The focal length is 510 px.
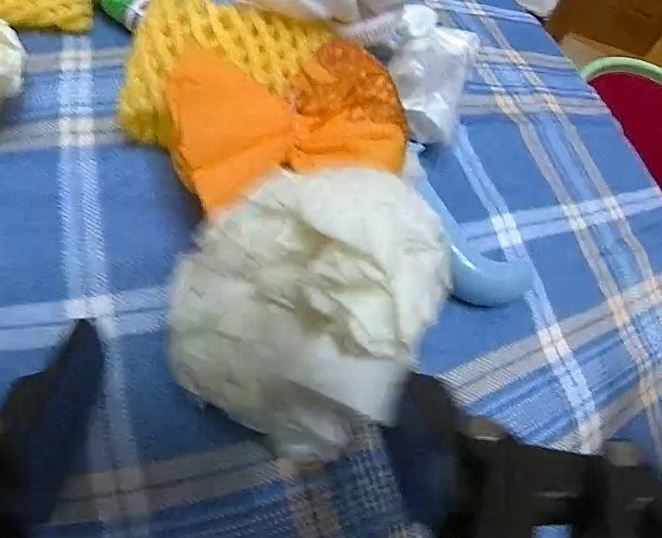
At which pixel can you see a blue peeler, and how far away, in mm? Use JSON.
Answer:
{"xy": [490, 285], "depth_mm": 160}

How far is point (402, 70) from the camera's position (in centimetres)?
16.9

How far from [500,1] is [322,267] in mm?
307

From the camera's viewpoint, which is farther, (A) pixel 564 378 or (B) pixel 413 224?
(A) pixel 564 378

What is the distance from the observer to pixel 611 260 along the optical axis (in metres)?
0.209

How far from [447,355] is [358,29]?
0.375 feet

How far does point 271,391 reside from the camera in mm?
101

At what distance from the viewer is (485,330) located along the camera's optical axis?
0.546 feet

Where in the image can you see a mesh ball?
[214, 31]

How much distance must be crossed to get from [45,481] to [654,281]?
254mm

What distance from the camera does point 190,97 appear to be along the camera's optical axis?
0.392 feet

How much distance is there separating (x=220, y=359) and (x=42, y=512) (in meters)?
0.047

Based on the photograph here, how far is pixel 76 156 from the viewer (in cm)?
14.4

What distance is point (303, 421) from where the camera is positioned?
10.4 centimetres

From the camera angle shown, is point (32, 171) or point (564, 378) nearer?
point (32, 171)

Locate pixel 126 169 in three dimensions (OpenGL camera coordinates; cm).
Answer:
(-6.4, 3.1, -14.8)

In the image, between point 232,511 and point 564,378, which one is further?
point 564,378

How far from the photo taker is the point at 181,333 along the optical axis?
0.339 feet

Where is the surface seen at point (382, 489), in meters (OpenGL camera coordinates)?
(0.016, -0.061, -0.131)
